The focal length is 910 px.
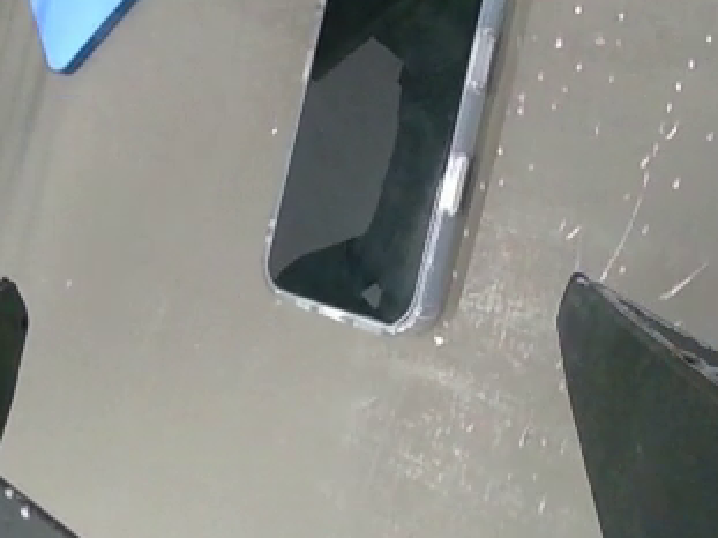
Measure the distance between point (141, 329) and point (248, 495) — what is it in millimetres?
91

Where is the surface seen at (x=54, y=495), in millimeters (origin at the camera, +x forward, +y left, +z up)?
(419, 140, -103)

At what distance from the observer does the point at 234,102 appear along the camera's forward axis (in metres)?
0.37

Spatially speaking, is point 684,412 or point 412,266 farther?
point 412,266

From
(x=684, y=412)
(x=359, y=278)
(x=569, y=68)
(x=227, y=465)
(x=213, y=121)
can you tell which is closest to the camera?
(x=684, y=412)

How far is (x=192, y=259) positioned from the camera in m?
0.38

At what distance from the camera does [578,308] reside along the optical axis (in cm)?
14.5

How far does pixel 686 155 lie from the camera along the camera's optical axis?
0.26m

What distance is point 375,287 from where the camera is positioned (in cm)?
30.7

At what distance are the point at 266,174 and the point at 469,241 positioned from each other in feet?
0.32

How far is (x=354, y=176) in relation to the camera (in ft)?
1.03

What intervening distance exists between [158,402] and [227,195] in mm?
92

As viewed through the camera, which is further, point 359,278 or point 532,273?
point 359,278

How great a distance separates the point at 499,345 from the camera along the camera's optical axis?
287 millimetres

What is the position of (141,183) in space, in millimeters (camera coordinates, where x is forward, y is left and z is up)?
(403, 98, 39)

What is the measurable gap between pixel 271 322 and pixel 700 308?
0.16 meters

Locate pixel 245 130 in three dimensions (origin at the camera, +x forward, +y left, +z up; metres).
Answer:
(0.365, 0.046, 0.057)

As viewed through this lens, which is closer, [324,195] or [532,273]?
[532,273]

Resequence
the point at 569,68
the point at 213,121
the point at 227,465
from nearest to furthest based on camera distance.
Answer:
the point at 569,68 < the point at 227,465 < the point at 213,121

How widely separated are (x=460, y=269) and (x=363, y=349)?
0.155ft

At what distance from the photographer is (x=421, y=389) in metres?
0.30

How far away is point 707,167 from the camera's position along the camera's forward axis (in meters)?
0.25

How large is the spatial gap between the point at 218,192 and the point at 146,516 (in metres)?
0.14
